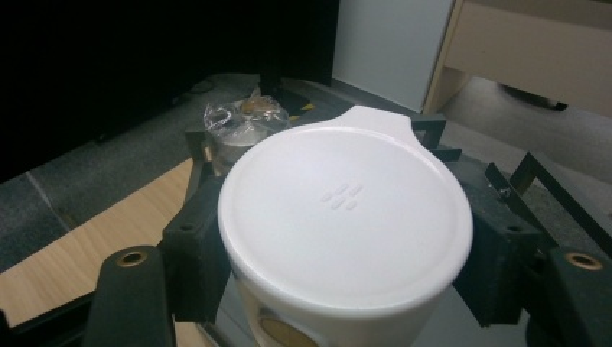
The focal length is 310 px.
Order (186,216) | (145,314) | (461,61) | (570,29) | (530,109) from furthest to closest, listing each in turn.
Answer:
(530,109)
(461,61)
(570,29)
(186,216)
(145,314)

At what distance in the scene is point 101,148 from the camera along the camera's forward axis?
60.14 inches

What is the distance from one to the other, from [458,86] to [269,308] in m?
2.239

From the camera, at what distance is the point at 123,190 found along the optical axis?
4.386ft

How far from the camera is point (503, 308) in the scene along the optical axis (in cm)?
7.6

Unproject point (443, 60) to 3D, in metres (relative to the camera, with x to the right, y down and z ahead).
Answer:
(0.706, -0.578, 1.593)

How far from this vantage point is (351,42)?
1.904m

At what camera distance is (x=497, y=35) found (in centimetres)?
136.5

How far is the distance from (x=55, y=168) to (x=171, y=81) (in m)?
0.660

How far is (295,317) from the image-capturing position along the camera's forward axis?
0.064 meters

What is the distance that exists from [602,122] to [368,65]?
53.63 inches

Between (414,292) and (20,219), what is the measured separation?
64.14 inches

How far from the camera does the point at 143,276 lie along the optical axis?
62 mm

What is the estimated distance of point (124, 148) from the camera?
5.029 ft

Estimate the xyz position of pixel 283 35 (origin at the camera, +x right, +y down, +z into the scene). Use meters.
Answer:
(-0.106, -0.671, 1.524)

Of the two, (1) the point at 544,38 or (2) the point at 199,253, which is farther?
(1) the point at 544,38

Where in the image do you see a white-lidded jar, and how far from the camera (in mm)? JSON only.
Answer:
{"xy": [347, 217], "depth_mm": 76}

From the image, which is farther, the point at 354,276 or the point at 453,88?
the point at 453,88
